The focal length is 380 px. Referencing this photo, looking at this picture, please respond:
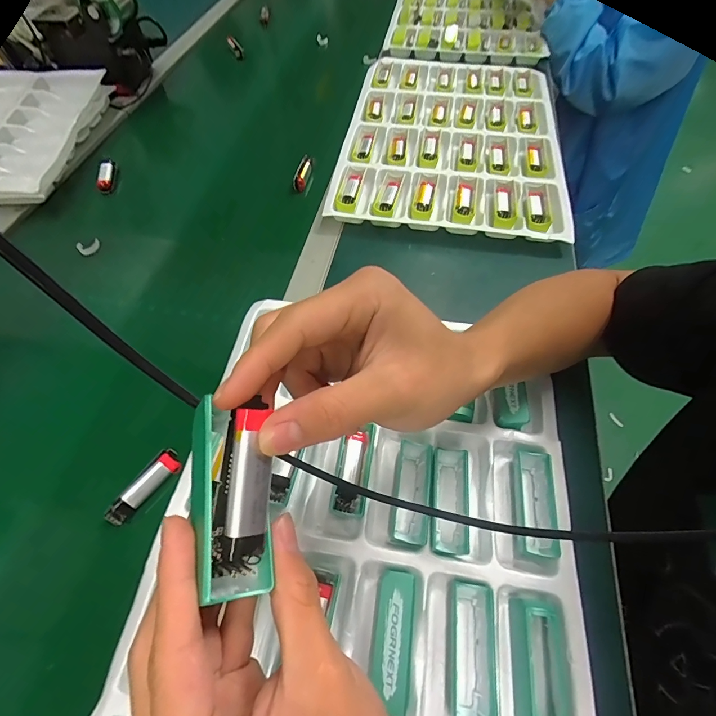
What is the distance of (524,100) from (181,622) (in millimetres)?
763

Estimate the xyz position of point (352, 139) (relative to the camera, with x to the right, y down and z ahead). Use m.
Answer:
(-0.009, -0.326, 0.573)

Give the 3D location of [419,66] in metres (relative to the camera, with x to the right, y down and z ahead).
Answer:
(0.106, -0.505, 0.664)

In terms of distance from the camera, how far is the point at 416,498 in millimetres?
326

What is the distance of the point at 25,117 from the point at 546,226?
2.559 feet

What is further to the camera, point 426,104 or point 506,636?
point 426,104

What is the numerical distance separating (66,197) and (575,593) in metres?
0.77

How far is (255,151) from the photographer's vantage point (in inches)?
40.38

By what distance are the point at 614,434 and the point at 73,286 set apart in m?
1.32

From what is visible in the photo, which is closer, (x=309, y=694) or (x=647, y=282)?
(x=309, y=694)

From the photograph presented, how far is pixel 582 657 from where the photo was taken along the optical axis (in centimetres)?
25.7

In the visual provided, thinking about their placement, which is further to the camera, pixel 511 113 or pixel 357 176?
pixel 511 113

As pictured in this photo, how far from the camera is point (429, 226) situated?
1.588 feet

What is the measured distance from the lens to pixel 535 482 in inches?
12.94

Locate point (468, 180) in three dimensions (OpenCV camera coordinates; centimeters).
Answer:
(15.1, -24.2, 52.3)

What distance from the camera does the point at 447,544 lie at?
307 mm

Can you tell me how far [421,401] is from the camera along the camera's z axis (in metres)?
0.17

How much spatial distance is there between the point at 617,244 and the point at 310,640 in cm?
135.1

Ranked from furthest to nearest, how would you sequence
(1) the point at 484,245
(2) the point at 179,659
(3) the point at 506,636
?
(1) the point at 484,245
(3) the point at 506,636
(2) the point at 179,659

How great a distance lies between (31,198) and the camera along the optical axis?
50.0 centimetres

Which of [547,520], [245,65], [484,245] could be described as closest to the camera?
[547,520]

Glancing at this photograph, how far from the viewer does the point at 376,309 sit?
0.17 metres

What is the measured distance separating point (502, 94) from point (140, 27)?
644 mm
